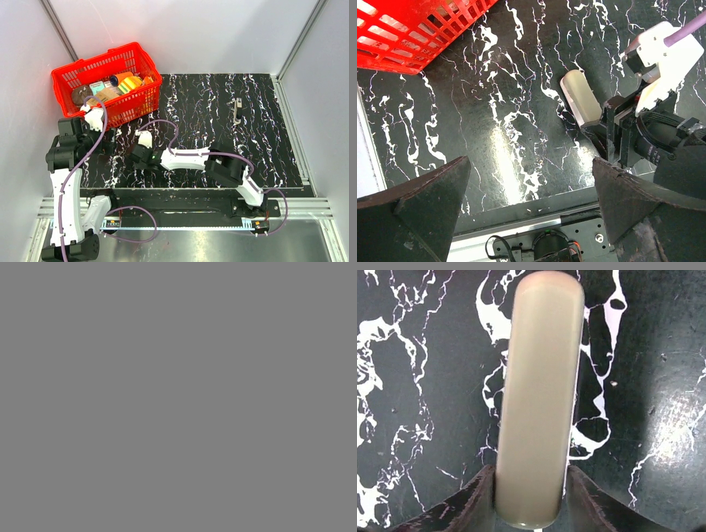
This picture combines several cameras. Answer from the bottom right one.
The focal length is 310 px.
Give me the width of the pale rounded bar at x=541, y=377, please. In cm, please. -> 3.0 centimeters wide.
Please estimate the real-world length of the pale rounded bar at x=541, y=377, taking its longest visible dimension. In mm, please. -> It's about 109 millimeters long.
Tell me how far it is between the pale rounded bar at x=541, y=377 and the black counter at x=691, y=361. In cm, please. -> Close to 7.3 centimeters.
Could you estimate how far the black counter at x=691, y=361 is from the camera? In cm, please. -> It's roughly 14.4 centimeters from the lens.
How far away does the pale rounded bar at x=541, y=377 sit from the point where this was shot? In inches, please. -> 5.1 inches, roughly.
